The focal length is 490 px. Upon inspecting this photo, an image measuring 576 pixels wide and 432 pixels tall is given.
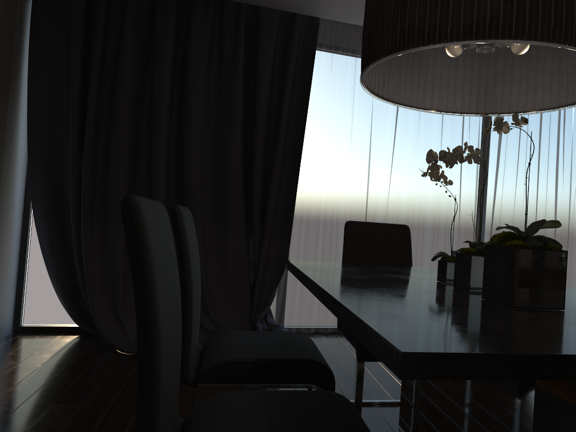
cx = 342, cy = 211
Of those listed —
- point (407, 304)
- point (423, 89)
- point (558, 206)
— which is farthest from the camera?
point (558, 206)

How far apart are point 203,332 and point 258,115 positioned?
1694 millimetres

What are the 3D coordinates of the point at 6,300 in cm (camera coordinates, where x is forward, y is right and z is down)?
(340, -231, 61)

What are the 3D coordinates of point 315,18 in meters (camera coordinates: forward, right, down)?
(4.01, -0.21, -1.56)

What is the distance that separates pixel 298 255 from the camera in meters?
4.15

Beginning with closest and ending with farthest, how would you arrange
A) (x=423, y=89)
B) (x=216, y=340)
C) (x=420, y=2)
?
(x=420, y=2), (x=423, y=89), (x=216, y=340)

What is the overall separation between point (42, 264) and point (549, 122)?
465 centimetres

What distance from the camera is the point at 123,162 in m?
3.50

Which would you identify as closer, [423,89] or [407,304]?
[407,304]

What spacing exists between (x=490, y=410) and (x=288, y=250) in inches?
109

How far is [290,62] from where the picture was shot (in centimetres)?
392

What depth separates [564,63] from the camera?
1355 millimetres

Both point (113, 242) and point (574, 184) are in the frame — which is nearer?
point (113, 242)

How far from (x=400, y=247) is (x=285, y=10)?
210cm

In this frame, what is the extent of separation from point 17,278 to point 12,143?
995mm

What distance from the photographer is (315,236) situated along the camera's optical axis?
418cm

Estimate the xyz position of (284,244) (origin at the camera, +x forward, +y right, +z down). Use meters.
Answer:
(3.98, -0.46, 0.27)

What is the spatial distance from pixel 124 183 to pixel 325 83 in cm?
180

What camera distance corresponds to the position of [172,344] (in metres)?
1.01

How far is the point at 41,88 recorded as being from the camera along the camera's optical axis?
3.49 meters

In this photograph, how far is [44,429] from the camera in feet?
6.77

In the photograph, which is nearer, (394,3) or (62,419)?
(394,3)

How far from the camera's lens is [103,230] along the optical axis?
3.48m
